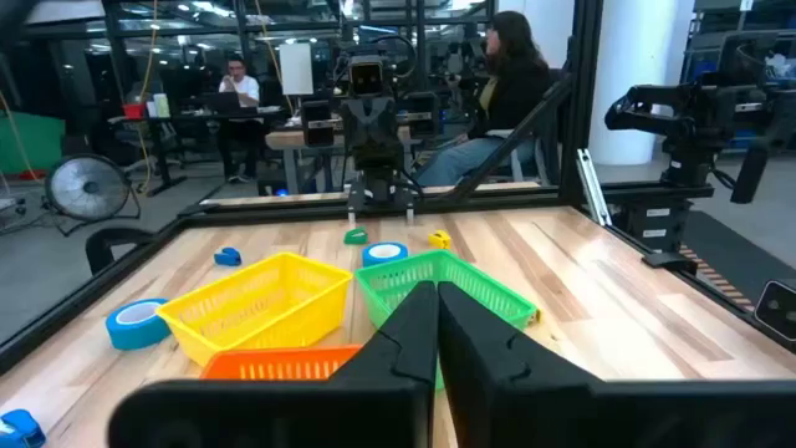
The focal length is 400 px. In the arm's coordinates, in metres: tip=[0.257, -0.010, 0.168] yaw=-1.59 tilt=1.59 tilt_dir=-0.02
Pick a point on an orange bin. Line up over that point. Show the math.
Orange bin: at (296, 365)
Spot straight below the gripper: below the image
Error right in the image ≈ -0.093 m
Error up in the image ≈ 0.150 m
Image right, in the arm's axes = (cos(yaw), sin(yaw)) = (cos(-1.59), sin(-1.59)) = (-0.019, -1.000)
Image up, in the arm's axes = (-sin(yaw), cos(yaw)) = (1.000, -0.019)
Move = error right × image right + error up × image up = -0.093 × (-0.019, -1.000) + 0.150 × (1.000, -0.019) = (0.152, 0.090) m
New position = tip + move = (0.257, -0.010) + (0.152, 0.090) = (0.409, 0.080) m
Distance to move = √(0.152² + 0.090²) = 0.177 m
Lined up before moving (within 0.02 m)? 0.177 ≥ 0.02, so no
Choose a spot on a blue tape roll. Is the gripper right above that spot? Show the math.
Blue tape roll: at (137, 327)
Spot straight below the gripper: below the image
Error right in the image ≈ -0.281 m
Error up in the image ≈ 0.248 m
Image right, in the arm's axes = (cos(yaw), sin(yaw)) = (cos(-1.59), sin(-1.59)) = (-0.019, -1.000)
Image up, in the arm's axes = (-sin(yaw), cos(yaw)) = (1.000, -0.019)
Move = error right × image right + error up × image up = -0.281 × (-0.019, -1.000) + 0.248 × (1.000, -0.019) = (0.253, 0.276) m
New position = tip + move = (0.257, -0.010) + (0.253, 0.276) = (0.510, 0.266) m
Distance to move = √(0.253² + 0.276²) = 0.374 m
Lined up (within 0.02 m)? 0.374 ≥ 0.02, so no
